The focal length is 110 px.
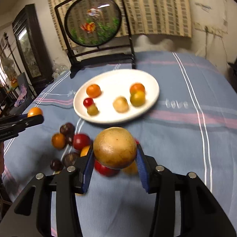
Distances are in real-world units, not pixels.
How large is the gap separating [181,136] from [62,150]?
10.89 inches

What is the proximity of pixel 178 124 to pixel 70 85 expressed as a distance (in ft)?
1.526

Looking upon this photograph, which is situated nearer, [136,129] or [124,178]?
[124,178]

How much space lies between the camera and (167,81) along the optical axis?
0.342 meters

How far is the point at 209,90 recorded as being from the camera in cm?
27.1

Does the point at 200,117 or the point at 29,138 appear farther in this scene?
the point at 29,138

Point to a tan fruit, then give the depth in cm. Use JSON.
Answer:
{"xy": [114, 148], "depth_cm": 9.6}

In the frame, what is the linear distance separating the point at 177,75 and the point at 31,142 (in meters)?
0.560

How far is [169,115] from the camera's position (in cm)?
25.1

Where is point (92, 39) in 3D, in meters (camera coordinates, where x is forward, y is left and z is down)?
(0.450, 0.129, -0.396)

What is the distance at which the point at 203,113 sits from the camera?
222 mm

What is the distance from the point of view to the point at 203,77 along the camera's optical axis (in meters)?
0.320

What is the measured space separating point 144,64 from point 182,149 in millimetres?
419

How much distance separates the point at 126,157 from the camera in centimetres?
9.6

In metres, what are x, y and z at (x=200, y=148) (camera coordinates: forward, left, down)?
(0.177, -0.167, 0.061)

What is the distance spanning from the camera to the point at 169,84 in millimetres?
331

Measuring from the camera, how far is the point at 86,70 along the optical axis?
1.780ft

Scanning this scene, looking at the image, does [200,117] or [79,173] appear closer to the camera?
[79,173]
